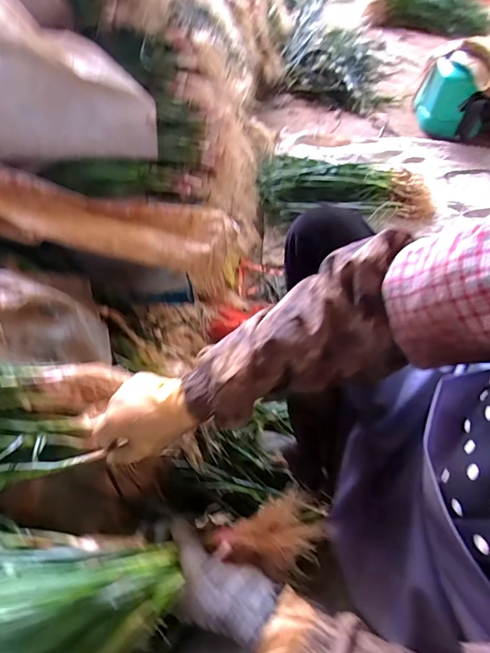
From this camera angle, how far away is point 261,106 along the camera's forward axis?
55.25 inches

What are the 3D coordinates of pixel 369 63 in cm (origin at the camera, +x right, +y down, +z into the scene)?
(42.3, -89.3, 141.8)

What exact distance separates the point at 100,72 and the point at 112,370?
1.449 ft

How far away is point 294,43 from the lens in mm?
1408

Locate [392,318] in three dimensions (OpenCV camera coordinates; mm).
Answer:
(134, -6, 361)

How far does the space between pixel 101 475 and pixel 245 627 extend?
281mm

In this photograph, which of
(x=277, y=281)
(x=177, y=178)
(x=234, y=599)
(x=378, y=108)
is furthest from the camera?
(x=378, y=108)

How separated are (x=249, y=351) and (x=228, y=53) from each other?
0.618m

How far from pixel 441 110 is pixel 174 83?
0.870 meters

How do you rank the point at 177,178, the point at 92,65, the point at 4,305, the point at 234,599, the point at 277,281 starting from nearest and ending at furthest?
the point at 234,599 < the point at 4,305 < the point at 92,65 < the point at 177,178 < the point at 277,281

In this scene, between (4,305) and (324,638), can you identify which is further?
(4,305)

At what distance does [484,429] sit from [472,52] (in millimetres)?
1294

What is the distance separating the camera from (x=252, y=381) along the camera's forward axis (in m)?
0.403

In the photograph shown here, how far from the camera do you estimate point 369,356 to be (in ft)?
1.345

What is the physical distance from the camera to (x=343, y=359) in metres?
0.408

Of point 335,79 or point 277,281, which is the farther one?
point 335,79

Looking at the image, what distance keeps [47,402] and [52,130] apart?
45.4 cm

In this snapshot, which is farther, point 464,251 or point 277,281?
point 277,281

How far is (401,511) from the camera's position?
43.4 cm

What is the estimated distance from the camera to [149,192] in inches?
29.34

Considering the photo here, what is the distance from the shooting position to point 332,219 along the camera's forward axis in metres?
0.532

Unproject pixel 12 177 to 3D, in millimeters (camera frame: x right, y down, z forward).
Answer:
(-391, -247, 665)

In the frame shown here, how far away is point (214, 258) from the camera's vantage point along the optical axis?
64.5 cm
